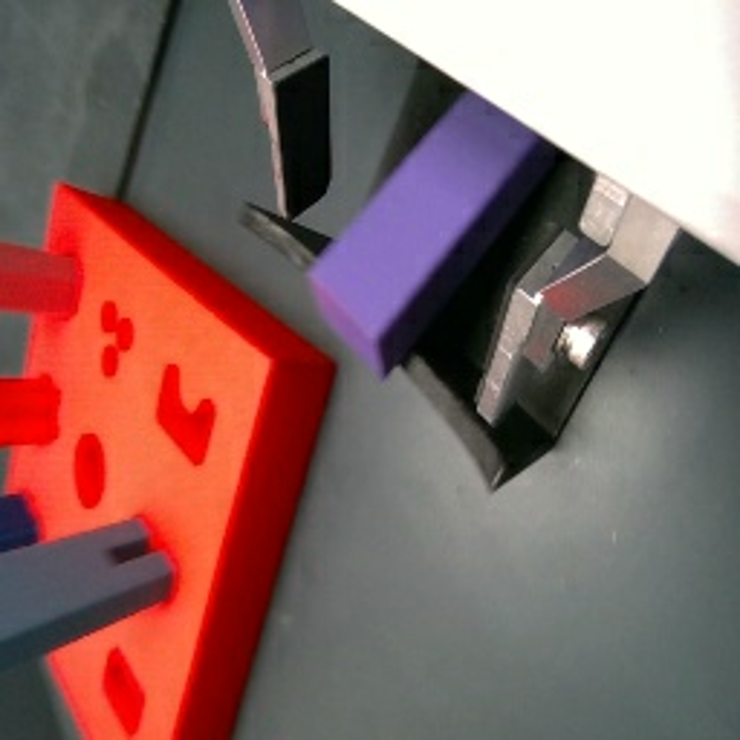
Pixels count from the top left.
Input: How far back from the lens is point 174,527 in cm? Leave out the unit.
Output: 23.6
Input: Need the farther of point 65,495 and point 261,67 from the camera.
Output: point 65,495
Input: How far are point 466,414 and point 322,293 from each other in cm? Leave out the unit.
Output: 5.4
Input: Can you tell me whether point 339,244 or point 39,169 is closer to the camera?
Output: point 339,244
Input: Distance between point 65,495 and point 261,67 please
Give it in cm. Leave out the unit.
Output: 26.5
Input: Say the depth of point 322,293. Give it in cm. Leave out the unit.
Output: 14.6
